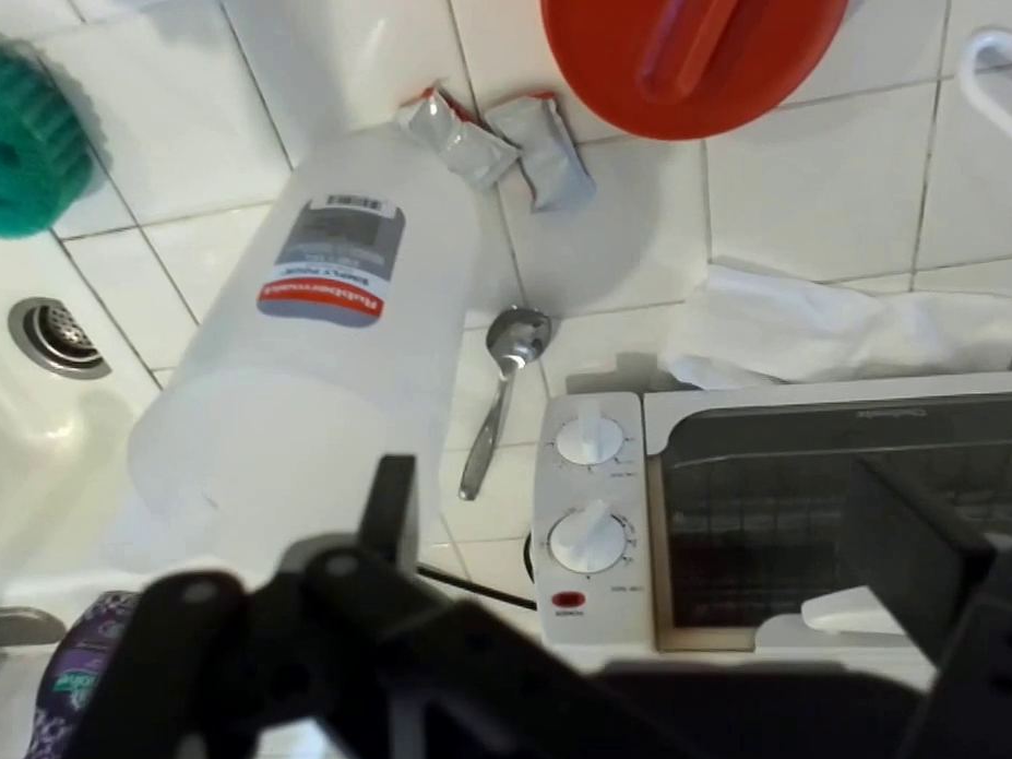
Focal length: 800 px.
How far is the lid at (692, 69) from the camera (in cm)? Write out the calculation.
Actual span ~ 10.1 cm
Opposite edges: (561, 69), (811, 69)
Span in pixels = 811 - 561 = 250 px
Distance from the camera = focal length * actual span / span in pixels = 800 * 10.1 / 250 = 32.3 cm
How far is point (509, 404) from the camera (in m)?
0.566
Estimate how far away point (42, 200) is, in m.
0.439
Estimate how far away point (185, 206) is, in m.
0.480
